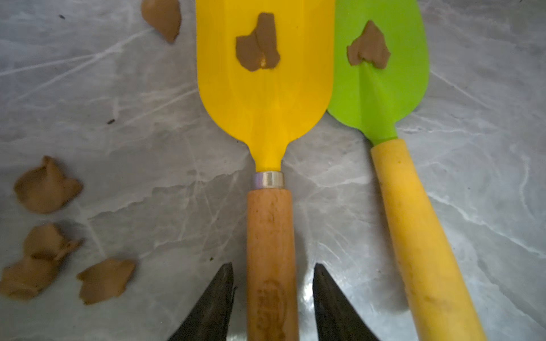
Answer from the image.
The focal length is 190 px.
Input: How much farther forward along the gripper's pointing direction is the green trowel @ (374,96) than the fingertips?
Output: I'd say 5.7 cm.
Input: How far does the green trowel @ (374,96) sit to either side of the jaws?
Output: Best guess: 6.1 cm right.
